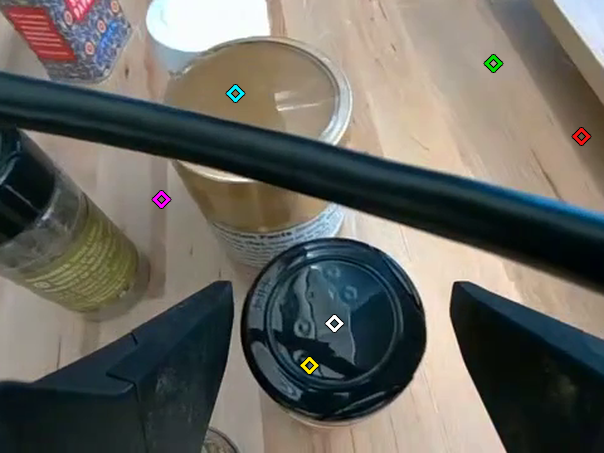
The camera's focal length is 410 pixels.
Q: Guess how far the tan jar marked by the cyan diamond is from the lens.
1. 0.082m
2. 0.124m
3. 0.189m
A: 2
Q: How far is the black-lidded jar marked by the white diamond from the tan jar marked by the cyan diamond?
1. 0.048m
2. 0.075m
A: 2
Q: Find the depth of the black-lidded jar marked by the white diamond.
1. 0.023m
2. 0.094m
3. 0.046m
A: 2
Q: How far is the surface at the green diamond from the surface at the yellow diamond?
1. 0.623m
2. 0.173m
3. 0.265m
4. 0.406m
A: 3
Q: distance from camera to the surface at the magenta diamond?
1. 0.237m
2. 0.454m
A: 1
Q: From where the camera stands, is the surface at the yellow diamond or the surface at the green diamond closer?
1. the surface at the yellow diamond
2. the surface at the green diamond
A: 1
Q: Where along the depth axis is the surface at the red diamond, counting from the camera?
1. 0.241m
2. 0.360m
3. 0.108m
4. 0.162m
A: 1
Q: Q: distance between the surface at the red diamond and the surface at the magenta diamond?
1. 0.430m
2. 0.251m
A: 2
